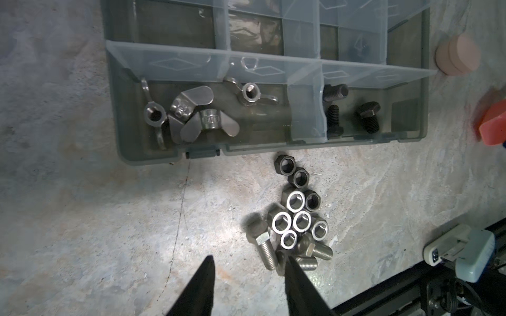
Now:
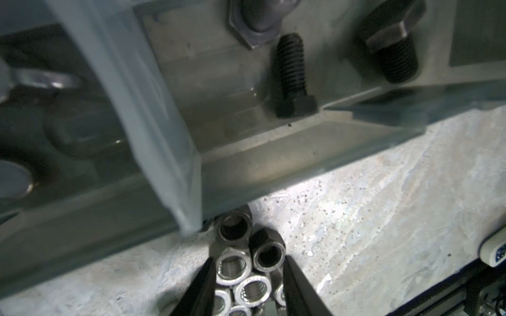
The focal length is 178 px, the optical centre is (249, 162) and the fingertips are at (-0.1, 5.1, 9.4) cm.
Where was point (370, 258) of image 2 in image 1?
[359, 233]
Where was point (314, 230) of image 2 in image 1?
[331, 201]
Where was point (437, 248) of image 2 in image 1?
[397, 241]
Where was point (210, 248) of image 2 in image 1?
[282, 193]
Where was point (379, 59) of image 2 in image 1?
[364, 122]
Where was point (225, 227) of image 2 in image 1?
[297, 178]
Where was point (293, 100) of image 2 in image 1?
[334, 127]
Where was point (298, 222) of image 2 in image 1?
[324, 193]
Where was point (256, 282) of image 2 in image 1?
[305, 215]
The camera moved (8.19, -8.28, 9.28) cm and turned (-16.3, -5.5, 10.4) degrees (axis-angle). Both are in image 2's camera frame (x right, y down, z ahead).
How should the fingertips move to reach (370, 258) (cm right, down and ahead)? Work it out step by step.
In image 1: (359, 233)
Lens distortion: small
Without the rotation = (359, 233) rotated by (16.3, 5.5, -10.4) degrees = (384, 160)
Parallax in y = 160 - 258 = -98 px
Pixels from centre = 160 - 162 = -2 px
Depth = (focal length * move down - pixels from centre * move ahead) / parallax = (178 * (-8.28) - (-2) * 9.28) / (-98) = (-1473.84 - (-18.56)) / (-98) = -1455.28 / (-98) = 14.8 cm
Right of the camera ≈ 10.1 cm
Down from the camera ≈ 7.5 cm
Offset = (right, down, depth) - fingertips = (10.1, 7.5, 14.8) - (-0.1, 5.1, 9.4) = (10.2, 2.4, 5.4) cm
Between the fingers? no
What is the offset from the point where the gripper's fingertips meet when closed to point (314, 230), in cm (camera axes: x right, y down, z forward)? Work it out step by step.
In image 1: (331, 201)
Lens distortion: small
Without the rotation = (331, 201) rotated by (16.3, 5.5, -10.4) degrees = (353, 133)
Parallax in y = 133 - 230 = -97 px
Pixels from centre = 133 - 162 = -29 px
Depth = (focal length * move down - pixels from centre * move ahead) / parallax = (178 * (-8.28) - (-29) * 9.28) / (-97) = (-1473.84 - (-269.12)) / (-97) = -1204.72 / (-97) = 12.4 cm
Right of the camera ≈ 4.5 cm
Down from the camera ≈ 4.4 cm
Offset = (right, down, depth) - fingertips = (4.5, 4.4, 12.4) - (-0.1, 5.1, 9.4) = (4.6, -0.7, 3.0) cm
Between the fingers? no
